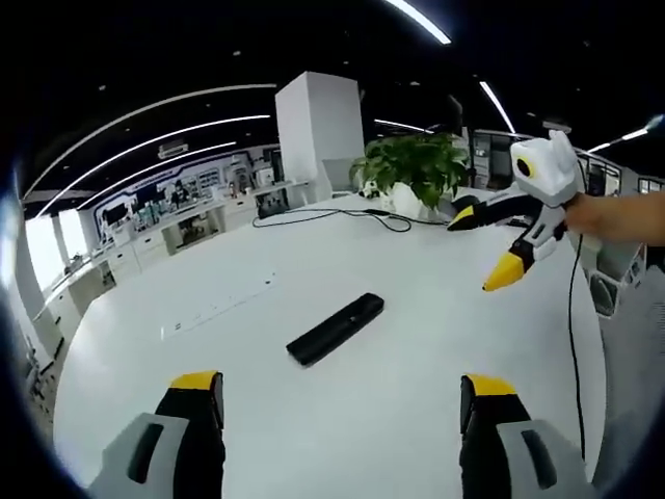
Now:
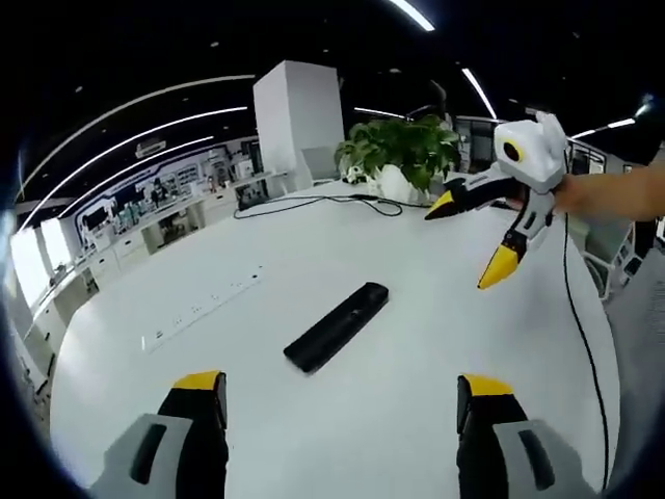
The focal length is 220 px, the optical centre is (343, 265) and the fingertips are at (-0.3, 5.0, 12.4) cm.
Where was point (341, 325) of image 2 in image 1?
[338, 329]
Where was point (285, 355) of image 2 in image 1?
[287, 350]
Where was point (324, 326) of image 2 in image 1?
[324, 328]
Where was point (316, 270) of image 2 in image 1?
[323, 280]
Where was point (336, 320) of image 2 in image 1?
[334, 325]
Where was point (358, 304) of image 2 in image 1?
[356, 311]
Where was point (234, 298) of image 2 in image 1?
[249, 300]
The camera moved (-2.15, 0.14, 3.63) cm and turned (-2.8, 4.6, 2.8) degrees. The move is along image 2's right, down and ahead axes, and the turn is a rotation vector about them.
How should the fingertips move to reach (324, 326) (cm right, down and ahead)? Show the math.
Match in image 1: (324, 328)
Lens distortion: small
With the camera's turn undone = (324, 328) rotated by (2.8, -4.6, -2.8) degrees = (309, 318)
Disparity in x = 309 - 324 = -15 px
Pixels from centre = 309 - 343 = -34 px
Depth = (focal length · move right - pixels from centre · move ahead) / disparity = (220 · (-2.15) - (-34) · 3.63) / (-15) = (-473 - (-123.42)) / (-15) = -349.58 / (-15) = 23.3 cm
Right of the camera ≈ -2.1 cm
Down from the camera ≈ 6.6 cm
From the fingertips = (right, down, depth) - fingertips = (-2.1, 6.6, 23.3) - (-0.3, 5.0, 12.4) = (-1.8, 1.6, 10.9) cm
Between the fingers? no
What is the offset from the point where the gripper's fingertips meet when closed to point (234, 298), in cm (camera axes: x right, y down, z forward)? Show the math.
Match in image 1: (249, 300)
Lens distortion: small
With the camera's turn undone = (249, 300) rotated by (2.8, -4.6, -2.8) degrees = (230, 295)
Disparity in x = 230 - 234 = -4 px, too small to triangulate
Estimated depth ≈ 32.2 cm
Right of the camera ≈ -17.7 cm
Down from the camera ≈ 5.3 cm
From the fingertips = (right, down, depth) - fingertips = (-17.7, 5.3, 32.2) - (-0.3, 5.0, 12.4) = (-17.4, 0.3, 19.8) cm
Between the fingers? no
